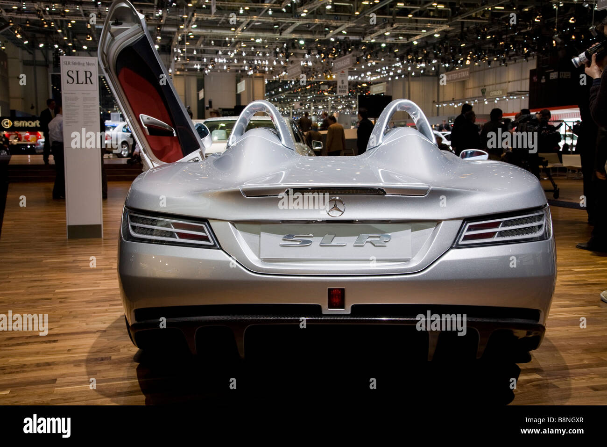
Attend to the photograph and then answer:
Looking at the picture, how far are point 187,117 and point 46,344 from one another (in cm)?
205

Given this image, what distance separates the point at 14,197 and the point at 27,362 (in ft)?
31.2

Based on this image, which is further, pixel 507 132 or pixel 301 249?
pixel 507 132

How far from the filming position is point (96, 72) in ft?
20.2

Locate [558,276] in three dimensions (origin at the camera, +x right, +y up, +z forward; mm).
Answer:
(2129, -439, 4484)

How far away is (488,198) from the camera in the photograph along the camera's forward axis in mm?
1702

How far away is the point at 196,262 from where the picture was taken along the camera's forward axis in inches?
65.0

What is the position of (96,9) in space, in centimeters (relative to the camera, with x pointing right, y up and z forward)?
(-760, 786, 1969)

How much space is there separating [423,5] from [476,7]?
1992 millimetres

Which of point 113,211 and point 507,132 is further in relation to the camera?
point 507,132

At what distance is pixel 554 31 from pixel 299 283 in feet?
70.9

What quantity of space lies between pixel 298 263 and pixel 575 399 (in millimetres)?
1334

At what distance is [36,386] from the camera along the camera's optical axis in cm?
228

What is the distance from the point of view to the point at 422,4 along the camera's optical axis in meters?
21.1

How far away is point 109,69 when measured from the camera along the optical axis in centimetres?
386

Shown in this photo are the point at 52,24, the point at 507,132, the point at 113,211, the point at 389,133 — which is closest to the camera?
the point at 389,133

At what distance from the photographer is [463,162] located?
2.33 meters

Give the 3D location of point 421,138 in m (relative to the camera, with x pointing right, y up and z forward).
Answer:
(0.51, 0.37, 2.33)

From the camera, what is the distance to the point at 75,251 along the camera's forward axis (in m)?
5.48

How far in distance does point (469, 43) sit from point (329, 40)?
22.3ft

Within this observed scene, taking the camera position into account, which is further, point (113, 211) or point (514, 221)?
point (113, 211)

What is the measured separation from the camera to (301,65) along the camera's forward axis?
27.9 m

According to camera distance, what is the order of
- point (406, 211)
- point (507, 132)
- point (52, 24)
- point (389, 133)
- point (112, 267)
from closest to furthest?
point (406, 211) → point (389, 133) → point (112, 267) → point (507, 132) → point (52, 24)
